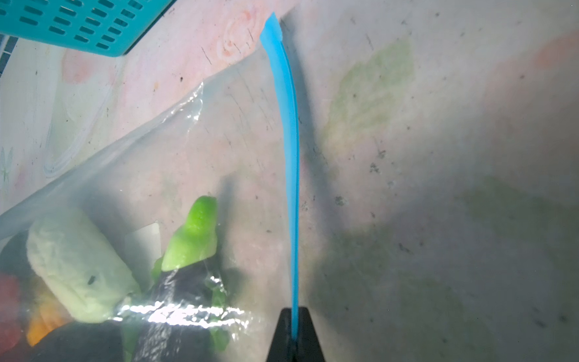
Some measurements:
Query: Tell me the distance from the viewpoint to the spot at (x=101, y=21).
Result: I'd say 171 millimetres.
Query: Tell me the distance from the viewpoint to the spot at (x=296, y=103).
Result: I'd say 107 millimetres.
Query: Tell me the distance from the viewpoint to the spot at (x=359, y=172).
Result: I'd say 96 millimetres.
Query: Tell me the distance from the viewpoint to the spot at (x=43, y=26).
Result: I'd say 163 millimetres.
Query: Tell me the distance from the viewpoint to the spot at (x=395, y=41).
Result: I'd say 94 millimetres.
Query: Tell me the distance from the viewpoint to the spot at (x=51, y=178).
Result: I'd say 300 millimetres.
